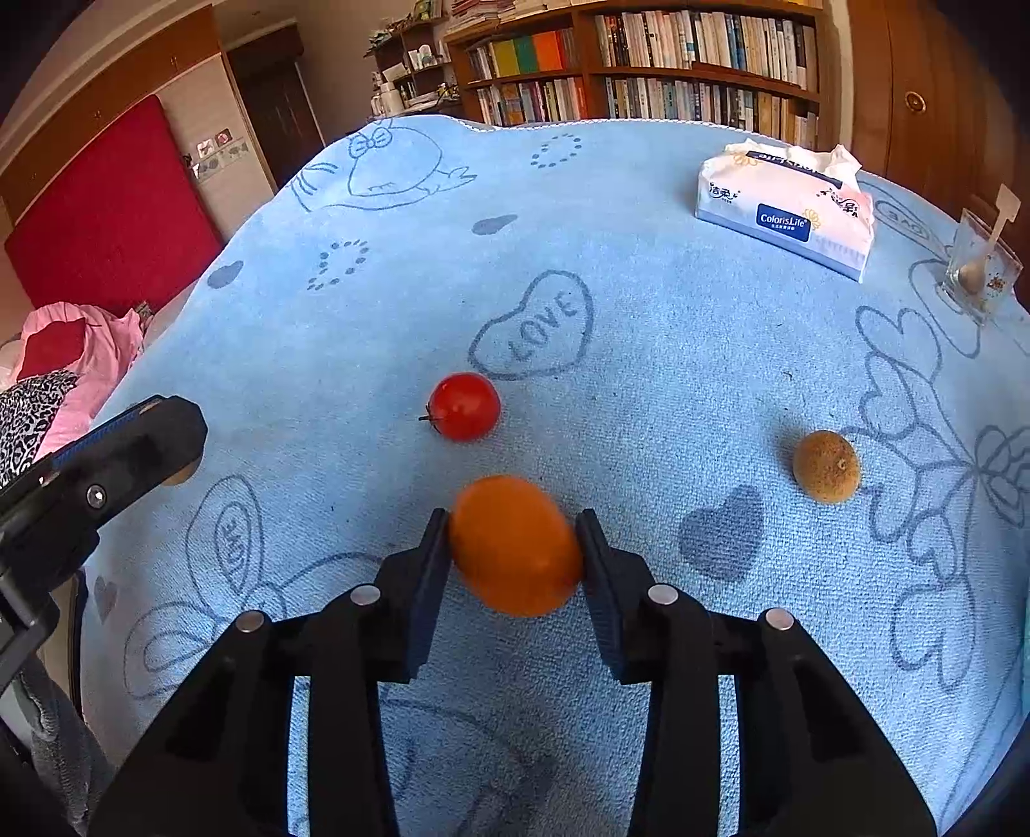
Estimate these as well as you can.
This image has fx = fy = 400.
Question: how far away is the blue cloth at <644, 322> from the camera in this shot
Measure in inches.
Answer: 7.0

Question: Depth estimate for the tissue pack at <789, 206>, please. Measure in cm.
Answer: 17.3

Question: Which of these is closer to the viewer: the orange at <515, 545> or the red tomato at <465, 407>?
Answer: orange

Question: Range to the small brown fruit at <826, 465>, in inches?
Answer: 4.0

